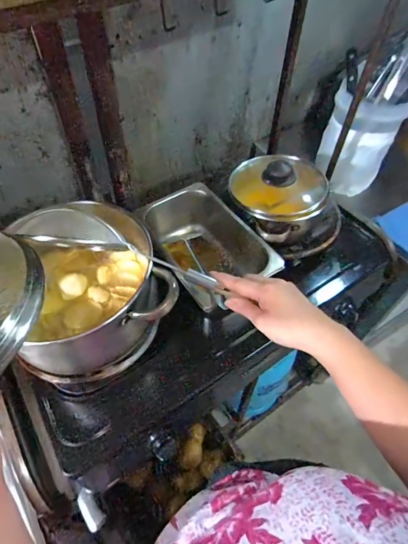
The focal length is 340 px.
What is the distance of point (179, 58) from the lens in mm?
696

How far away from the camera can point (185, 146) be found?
0.890 meters

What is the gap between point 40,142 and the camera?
0.638 metres

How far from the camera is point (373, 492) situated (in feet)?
0.865

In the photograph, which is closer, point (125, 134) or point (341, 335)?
point (341, 335)

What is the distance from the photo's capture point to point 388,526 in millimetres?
227

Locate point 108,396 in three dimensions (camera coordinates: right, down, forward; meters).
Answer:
(-0.190, 0.245, 0.667)

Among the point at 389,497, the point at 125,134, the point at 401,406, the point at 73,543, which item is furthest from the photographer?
the point at 125,134

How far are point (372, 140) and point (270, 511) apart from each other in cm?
80.8

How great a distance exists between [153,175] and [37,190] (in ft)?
0.954

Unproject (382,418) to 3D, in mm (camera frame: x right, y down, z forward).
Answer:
(183, 150, 366)

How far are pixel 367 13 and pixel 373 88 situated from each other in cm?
16.4

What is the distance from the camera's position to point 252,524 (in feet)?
0.847

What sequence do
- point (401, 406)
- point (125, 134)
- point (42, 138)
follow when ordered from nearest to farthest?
1. point (401, 406)
2. point (42, 138)
3. point (125, 134)

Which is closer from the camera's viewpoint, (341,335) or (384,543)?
(384,543)

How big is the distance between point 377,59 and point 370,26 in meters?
0.087

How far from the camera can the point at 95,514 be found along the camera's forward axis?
1.743ft

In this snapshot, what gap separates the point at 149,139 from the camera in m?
0.795

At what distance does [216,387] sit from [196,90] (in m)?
0.673

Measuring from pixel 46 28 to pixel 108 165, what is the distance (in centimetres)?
28.6

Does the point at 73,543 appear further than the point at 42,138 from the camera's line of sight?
No

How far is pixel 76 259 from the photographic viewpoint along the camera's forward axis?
58.0 centimetres

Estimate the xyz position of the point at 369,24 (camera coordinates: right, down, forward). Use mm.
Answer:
(361, -542, 757)
